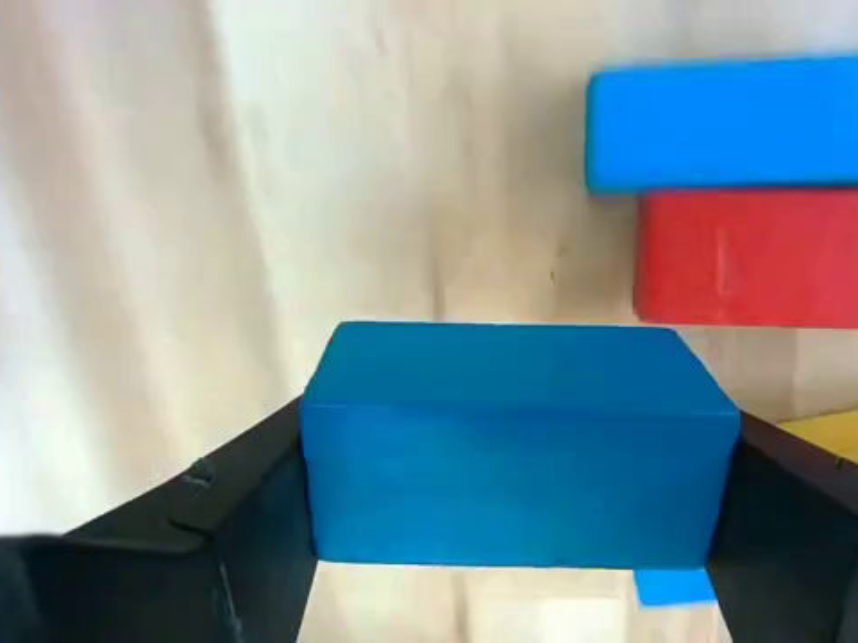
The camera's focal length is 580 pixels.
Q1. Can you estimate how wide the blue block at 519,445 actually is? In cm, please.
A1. 3.9 centimetres.

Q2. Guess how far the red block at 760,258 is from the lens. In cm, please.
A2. 13.1 centimetres.

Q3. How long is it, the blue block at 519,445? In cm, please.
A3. 6.2 centimetres.

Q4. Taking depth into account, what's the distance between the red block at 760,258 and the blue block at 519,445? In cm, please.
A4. 8.3 centimetres.

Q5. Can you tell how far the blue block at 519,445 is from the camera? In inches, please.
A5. 3.3 inches.

